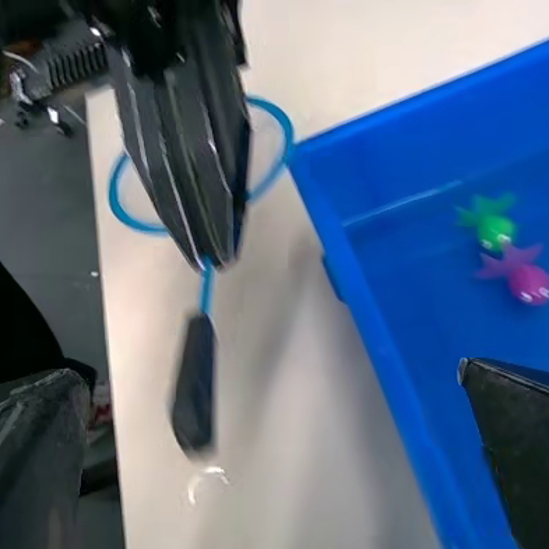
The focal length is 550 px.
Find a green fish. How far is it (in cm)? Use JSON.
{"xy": [496, 231], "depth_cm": 25.5}
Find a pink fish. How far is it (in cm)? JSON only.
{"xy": [530, 282], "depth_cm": 23.8}
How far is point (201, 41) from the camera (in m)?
0.15
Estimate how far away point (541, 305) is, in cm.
23.8
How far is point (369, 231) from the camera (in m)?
0.29
